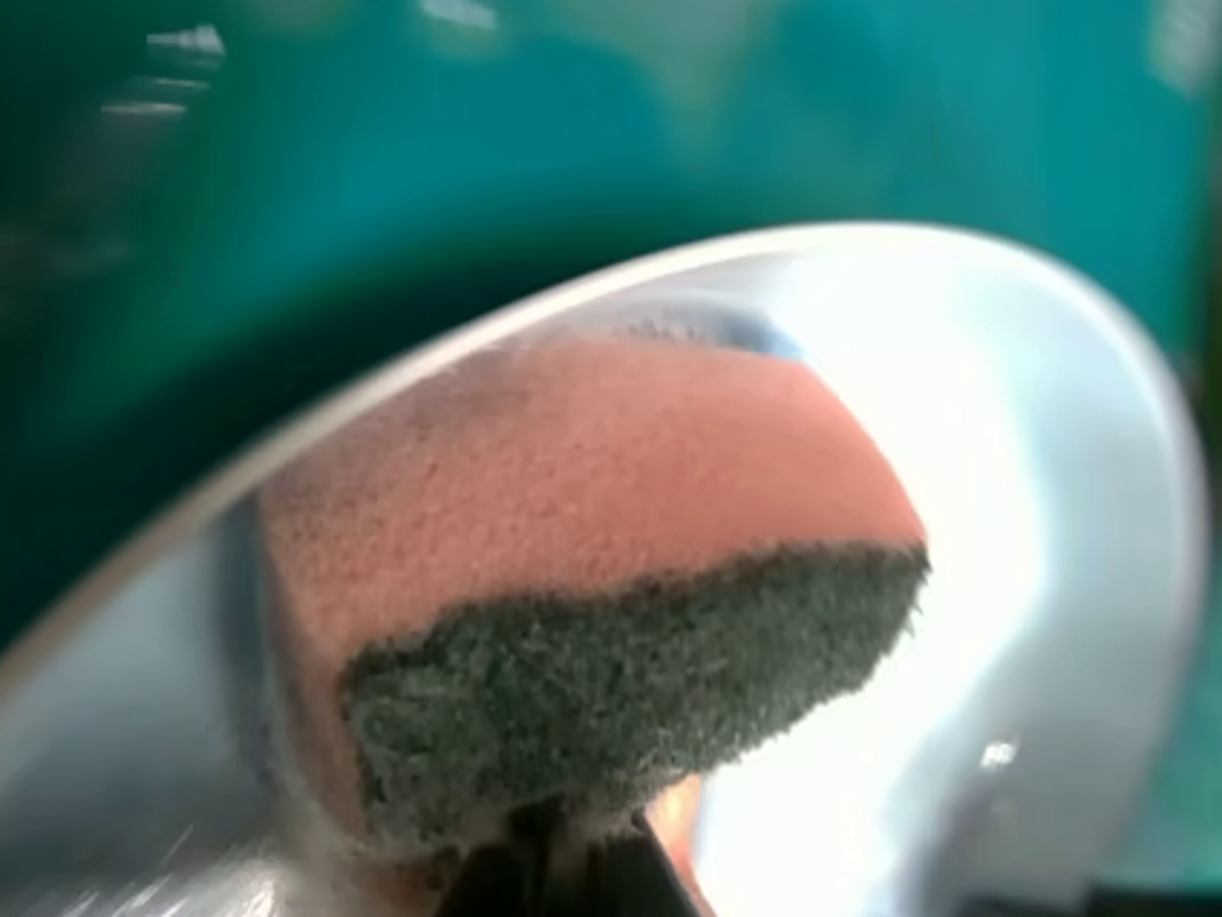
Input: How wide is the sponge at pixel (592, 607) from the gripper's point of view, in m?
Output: 0.05
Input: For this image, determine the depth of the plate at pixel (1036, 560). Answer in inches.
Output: 6
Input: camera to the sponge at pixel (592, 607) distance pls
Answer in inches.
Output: 3
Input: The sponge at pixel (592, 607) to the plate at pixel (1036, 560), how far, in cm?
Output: 10
